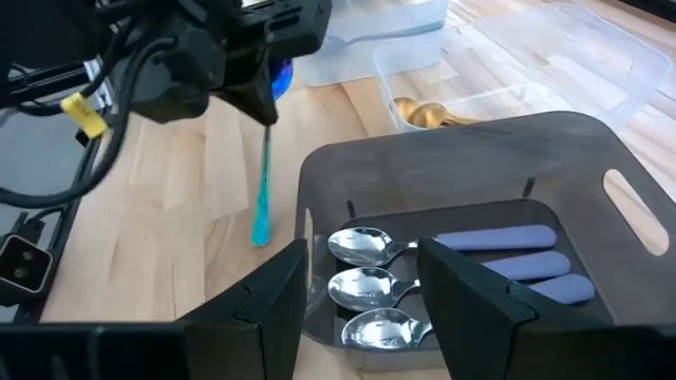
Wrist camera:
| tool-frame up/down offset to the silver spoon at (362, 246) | Down: 0.074 metres. |
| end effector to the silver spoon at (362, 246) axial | 0.133 metres. |
